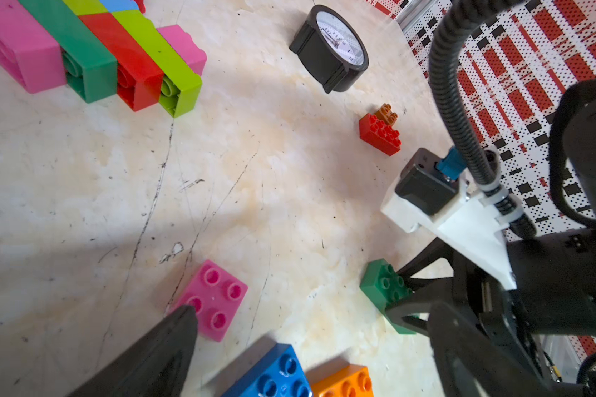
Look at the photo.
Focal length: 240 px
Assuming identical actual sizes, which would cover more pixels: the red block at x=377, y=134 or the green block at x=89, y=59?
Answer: the green block
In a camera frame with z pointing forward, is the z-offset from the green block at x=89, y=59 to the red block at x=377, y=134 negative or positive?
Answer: positive
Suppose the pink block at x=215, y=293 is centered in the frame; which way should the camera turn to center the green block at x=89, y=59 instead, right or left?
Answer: left
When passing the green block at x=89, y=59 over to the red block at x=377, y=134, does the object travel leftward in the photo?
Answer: no
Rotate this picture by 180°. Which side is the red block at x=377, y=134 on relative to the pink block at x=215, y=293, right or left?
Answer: left
